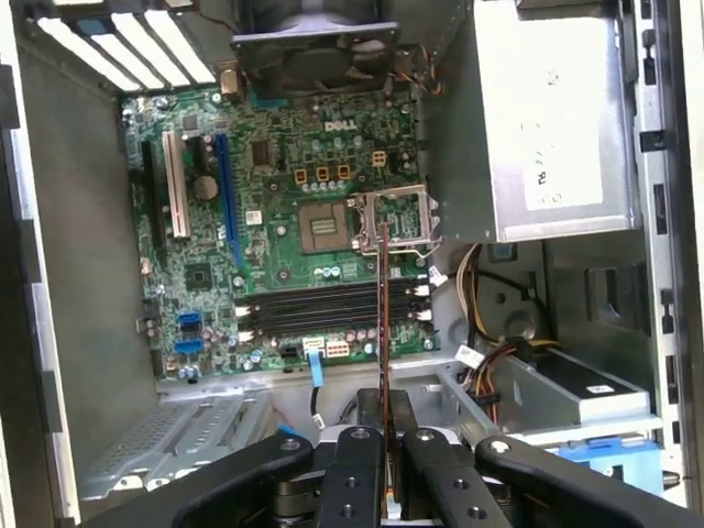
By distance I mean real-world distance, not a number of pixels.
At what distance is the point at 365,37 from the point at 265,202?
17.0 cm

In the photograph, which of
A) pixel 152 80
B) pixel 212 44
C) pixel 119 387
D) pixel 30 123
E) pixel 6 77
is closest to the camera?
pixel 6 77

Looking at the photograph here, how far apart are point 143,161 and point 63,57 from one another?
0.09m

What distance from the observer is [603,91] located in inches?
9.17

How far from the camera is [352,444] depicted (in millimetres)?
110

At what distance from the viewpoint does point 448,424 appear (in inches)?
14.55

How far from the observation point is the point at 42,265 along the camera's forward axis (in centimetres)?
21.6

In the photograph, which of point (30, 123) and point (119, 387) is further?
point (119, 387)

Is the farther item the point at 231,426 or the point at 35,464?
the point at 231,426

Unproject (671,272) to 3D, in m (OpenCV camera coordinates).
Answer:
(0.170, 0.002, 0.229)

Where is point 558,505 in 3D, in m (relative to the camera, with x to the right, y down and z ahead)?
(0.044, 0.051, 0.092)

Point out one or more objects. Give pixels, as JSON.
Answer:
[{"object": "ram", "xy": [384, 298]}]

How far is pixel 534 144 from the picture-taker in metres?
0.23

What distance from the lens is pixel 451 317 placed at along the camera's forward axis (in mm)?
388

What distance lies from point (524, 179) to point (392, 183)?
0.15m

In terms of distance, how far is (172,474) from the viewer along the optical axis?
0.24 meters

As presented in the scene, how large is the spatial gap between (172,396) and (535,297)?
0.33 meters

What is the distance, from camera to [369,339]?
14.67 inches
